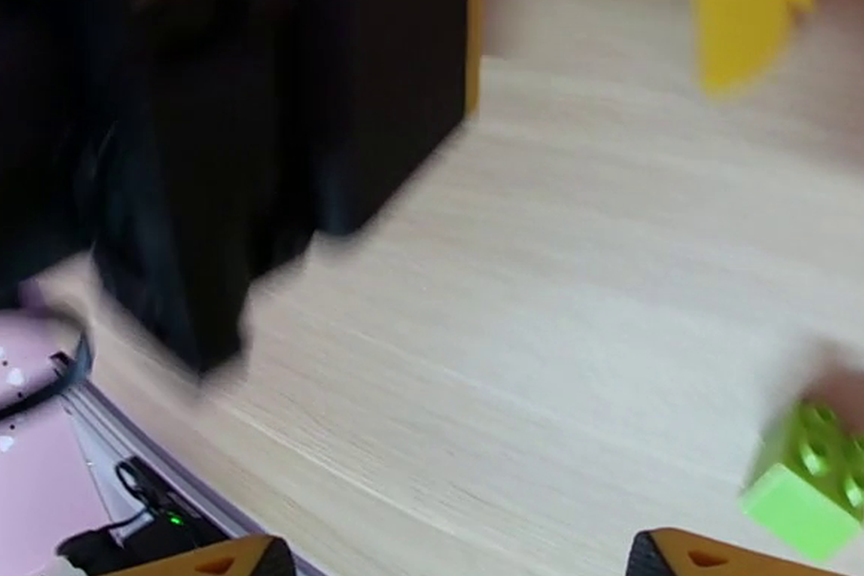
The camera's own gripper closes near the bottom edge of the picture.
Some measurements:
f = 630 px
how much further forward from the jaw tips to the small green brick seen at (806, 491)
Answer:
Roughly 2.6 cm ahead of the tips.
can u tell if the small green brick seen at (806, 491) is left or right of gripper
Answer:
I'm going with right.
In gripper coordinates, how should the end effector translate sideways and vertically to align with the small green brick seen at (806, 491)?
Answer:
It's 8.2 cm right and 2.1 cm down.
